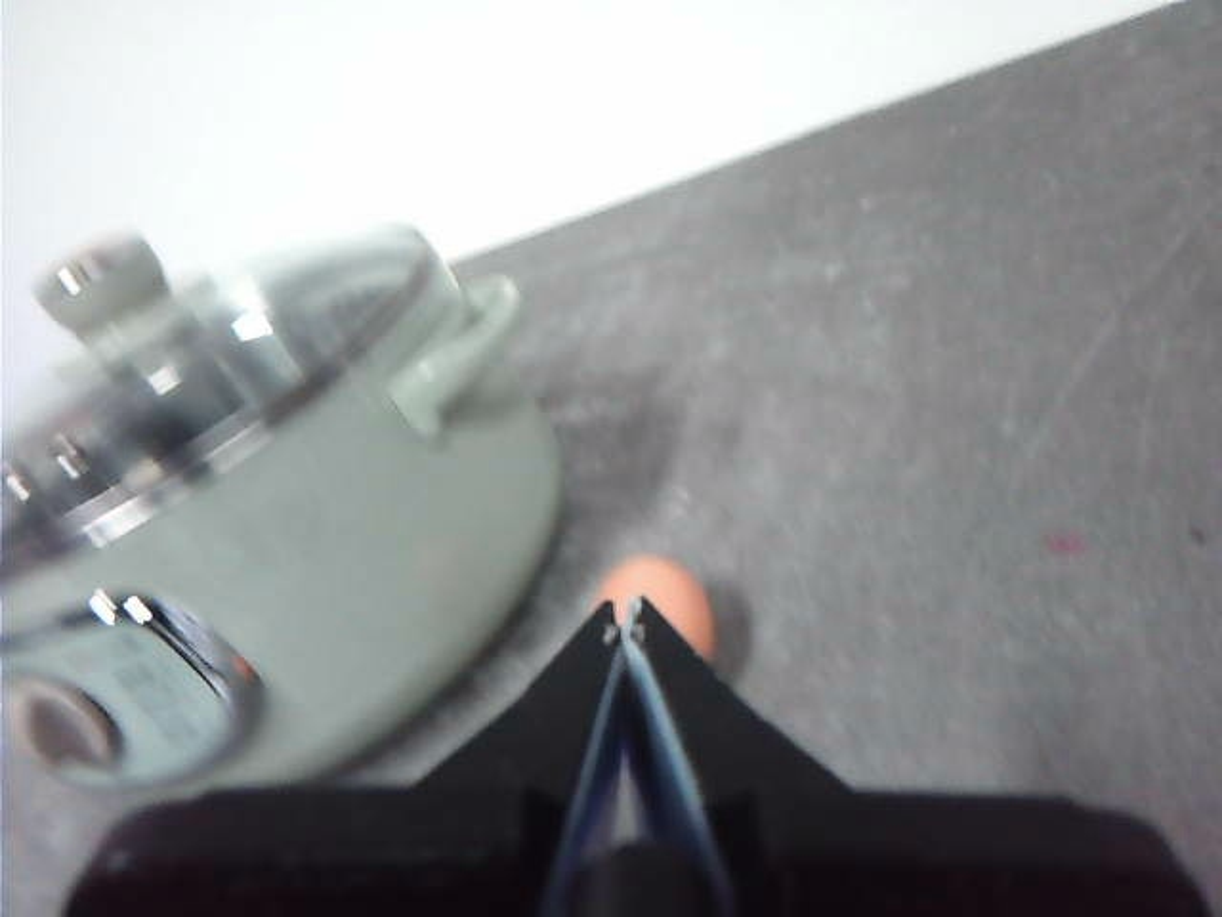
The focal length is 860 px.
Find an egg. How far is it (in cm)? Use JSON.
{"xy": [655, 577], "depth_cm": 29.6}
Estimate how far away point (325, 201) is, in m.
0.876
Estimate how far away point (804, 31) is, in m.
0.678
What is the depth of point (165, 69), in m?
0.817
